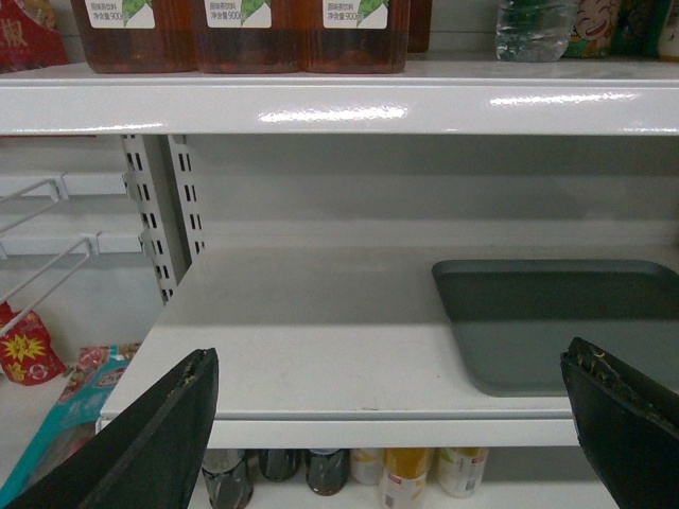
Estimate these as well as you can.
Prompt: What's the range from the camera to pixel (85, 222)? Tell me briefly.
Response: The distance between the lens and pixel (85, 222) is 64.8 cm.

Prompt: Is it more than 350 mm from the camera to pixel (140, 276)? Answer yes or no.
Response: Yes.

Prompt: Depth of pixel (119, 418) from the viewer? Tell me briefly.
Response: In camera coordinates, pixel (119, 418) has a depth of 7.4 cm.

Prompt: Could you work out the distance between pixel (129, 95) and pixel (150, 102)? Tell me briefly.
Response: Straight-line distance, pixel (129, 95) to pixel (150, 102): 1.2 cm.

